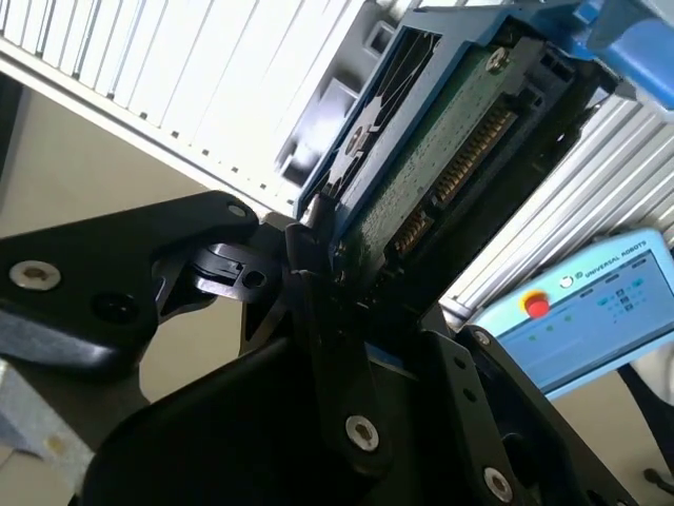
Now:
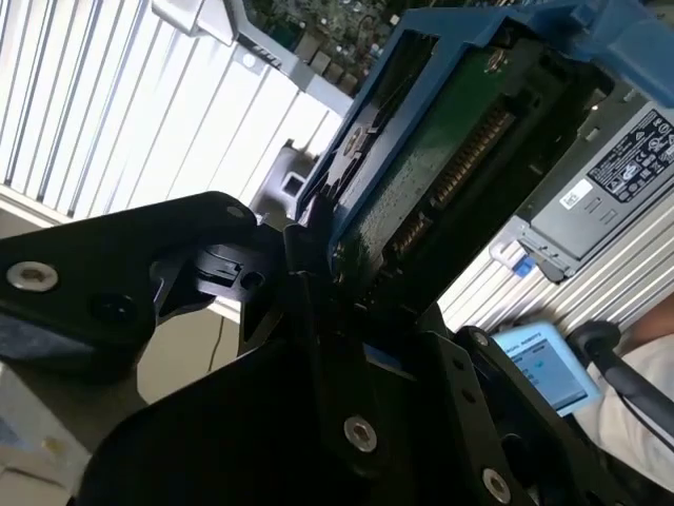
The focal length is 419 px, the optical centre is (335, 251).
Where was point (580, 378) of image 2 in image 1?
out of view
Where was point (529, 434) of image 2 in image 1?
on the gripper
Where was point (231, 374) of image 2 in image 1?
on the gripper
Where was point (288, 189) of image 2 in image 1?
[372, 52]
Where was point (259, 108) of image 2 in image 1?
out of view
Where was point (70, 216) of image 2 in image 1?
[107, 104]
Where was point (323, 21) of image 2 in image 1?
out of view
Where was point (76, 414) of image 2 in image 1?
on the gripper
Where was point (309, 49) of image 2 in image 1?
out of view
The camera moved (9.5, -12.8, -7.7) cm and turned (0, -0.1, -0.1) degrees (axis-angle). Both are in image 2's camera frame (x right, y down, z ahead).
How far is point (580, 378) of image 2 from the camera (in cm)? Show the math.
Match in image 1: out of view, so can't triangulate
Estimated depth ~ 63.8 cm
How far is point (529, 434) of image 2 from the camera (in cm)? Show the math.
Match in image 1: it moves with the camera, so can't triangulate
Estimated depth ~ 9.7 cm
